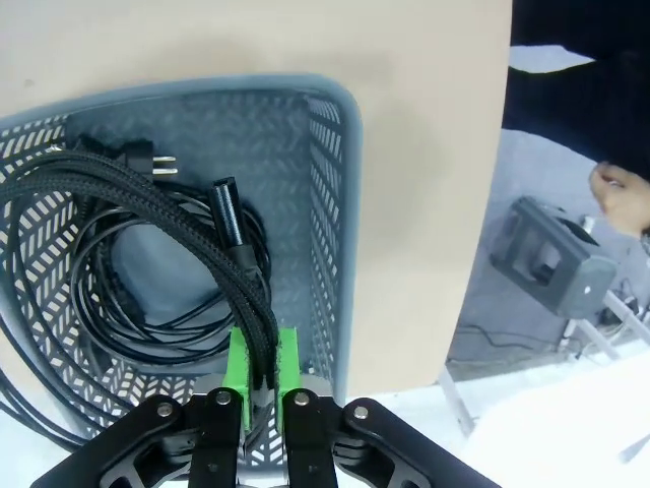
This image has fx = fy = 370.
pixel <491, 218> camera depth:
51.7 in
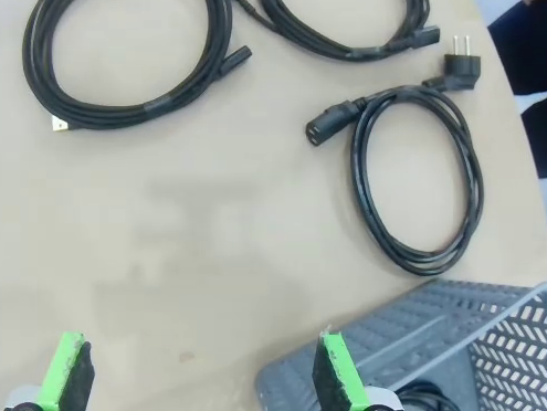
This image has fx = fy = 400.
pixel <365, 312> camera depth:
13.0 in
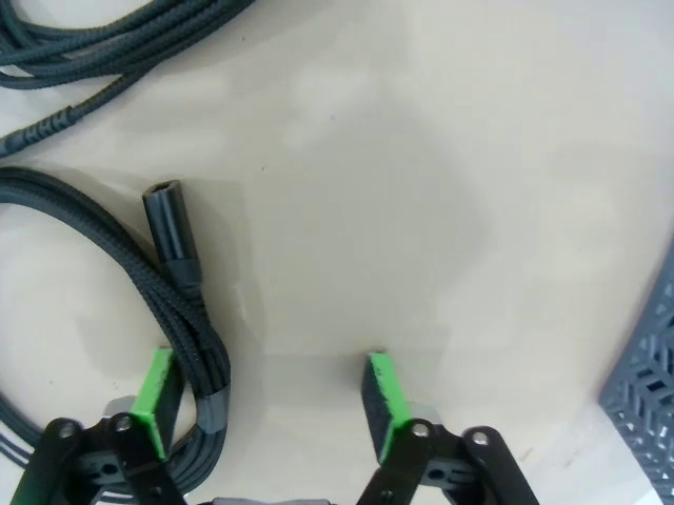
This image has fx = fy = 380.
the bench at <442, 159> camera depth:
4.8 in
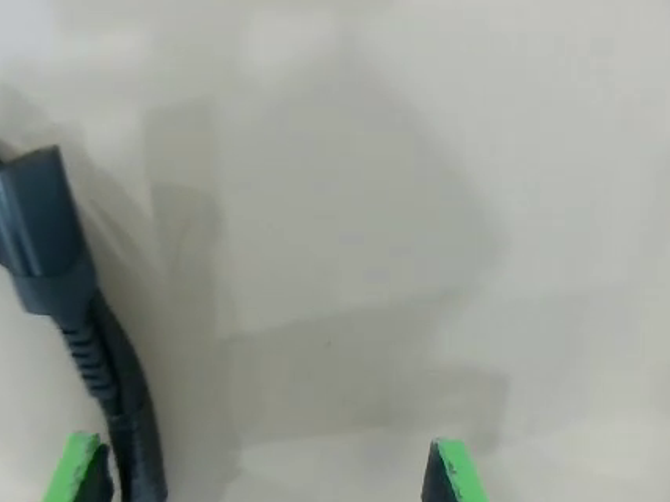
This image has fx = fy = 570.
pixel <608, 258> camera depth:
5.9 in
